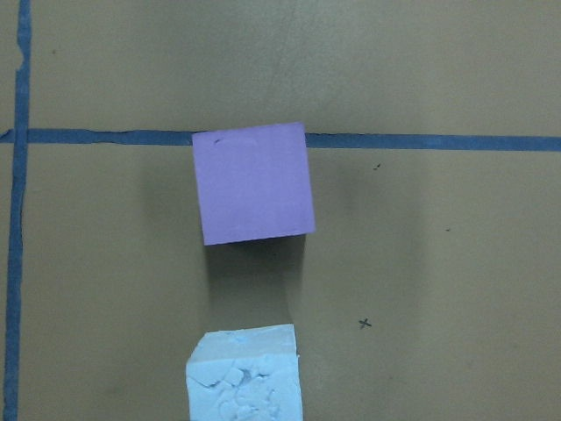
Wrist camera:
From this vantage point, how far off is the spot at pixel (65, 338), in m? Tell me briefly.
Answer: From where the picture was taken, the spot at pixel (65, 338) is about 0.271 m away.
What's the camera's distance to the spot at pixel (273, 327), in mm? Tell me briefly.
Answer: From the viewpoint of this photo, the spot at pixel (273, 327) is 267 mm away.
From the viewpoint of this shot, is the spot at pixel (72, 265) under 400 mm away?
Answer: Yep
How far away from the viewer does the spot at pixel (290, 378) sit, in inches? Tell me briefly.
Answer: Along the camera's viewing axis, the spot at pixel (290, 378) is 8.4 in out.
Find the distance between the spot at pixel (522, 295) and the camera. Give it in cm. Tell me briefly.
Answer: The camera is separated from the spot at pixel (522, 295) by 27.5 cm.
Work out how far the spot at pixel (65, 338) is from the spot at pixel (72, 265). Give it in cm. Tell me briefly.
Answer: The spot at pixel (65, 338) and the spot at pixel (72, 265) are 4.9 cm apart.
